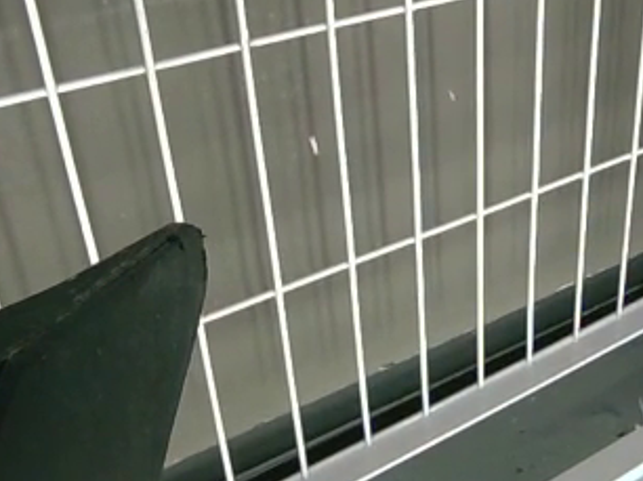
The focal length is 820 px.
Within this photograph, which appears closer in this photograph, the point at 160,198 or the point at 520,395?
the point at 160,198

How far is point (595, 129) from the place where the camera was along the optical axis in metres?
0.367

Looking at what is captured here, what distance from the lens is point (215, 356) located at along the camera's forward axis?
1.082 ft

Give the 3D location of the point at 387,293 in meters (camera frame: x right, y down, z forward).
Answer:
(0.029, 0.022, 0.356)

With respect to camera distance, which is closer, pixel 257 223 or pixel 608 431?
pixel 257 223

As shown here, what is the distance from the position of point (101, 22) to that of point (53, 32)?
0.014 meters

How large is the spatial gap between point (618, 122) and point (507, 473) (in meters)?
0.197

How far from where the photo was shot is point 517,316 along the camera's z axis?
1.314ft

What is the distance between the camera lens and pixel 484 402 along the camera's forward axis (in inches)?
13.41

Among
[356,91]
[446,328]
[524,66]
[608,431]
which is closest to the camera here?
[356,91]

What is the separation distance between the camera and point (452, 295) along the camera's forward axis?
37.4 cm

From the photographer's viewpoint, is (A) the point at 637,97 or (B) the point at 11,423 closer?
(B) the point at 11,423

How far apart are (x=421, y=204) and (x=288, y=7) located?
0.106 meters

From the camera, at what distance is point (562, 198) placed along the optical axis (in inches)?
14.85

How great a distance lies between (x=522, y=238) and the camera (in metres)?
0.378

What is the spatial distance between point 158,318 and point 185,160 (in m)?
0.161

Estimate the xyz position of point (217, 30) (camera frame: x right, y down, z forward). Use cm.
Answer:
(-3.4, -6.9, 27.1)

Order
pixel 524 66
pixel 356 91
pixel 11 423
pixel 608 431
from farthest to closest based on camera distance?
pixel 608 431 > pixel 524 66 > pixel 356 91 > pixel 11 423

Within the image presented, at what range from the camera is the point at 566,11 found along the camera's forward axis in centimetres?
32.9

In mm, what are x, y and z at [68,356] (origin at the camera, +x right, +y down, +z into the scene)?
(-29, 13, 103)

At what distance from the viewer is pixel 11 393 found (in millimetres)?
91

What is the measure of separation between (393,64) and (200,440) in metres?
0.165

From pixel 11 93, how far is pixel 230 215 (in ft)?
0.282
